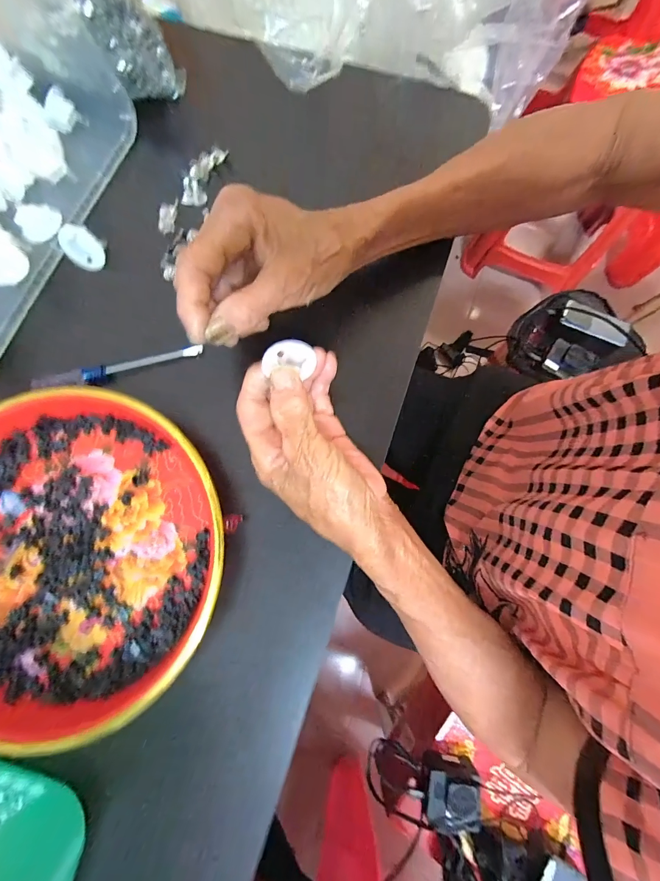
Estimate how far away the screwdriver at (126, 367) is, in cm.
27.3
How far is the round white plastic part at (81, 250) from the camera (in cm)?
28.5
